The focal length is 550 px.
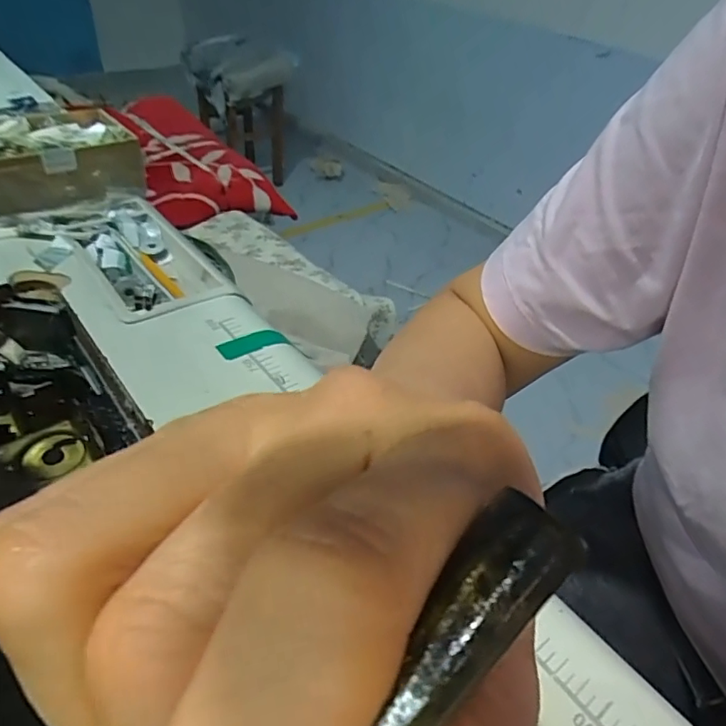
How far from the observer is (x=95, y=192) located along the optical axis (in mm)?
474

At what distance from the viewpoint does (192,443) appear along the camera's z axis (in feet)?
0.299

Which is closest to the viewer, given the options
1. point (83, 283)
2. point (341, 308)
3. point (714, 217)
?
point (714, 217)

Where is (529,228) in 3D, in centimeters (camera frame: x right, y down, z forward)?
(9.2, -7.4, 30.1)

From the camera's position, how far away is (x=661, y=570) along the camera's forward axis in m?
0.430

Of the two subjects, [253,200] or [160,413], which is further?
[253,200]

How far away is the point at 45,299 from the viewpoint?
392 mm

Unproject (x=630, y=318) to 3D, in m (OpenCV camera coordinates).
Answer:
(0.137, -0.023, 0.279)

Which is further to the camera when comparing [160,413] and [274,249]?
[274,249]

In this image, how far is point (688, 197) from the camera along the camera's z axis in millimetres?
233

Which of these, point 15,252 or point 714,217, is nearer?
point 714,217

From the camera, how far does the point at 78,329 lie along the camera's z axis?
0.379 m

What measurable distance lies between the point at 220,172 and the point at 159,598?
130.3 cm

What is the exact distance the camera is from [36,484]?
1.194 feet

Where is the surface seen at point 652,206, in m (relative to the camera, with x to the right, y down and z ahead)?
(0.131, -0.071, 0.248)

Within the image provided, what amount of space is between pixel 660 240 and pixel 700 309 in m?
0.036

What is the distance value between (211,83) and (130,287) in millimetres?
2083

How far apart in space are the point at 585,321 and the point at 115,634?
0.279 metres

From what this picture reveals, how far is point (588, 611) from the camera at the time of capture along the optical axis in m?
0.426

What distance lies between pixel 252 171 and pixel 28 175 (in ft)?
2.994

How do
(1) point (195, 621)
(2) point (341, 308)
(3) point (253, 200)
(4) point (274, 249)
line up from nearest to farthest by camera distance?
(1) point (195, 621)
(2) point (341, 308)
(4) point (274, 249)
(3) point (253, 200)

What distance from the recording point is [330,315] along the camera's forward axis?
96.4 cm

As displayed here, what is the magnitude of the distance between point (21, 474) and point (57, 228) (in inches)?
7.76
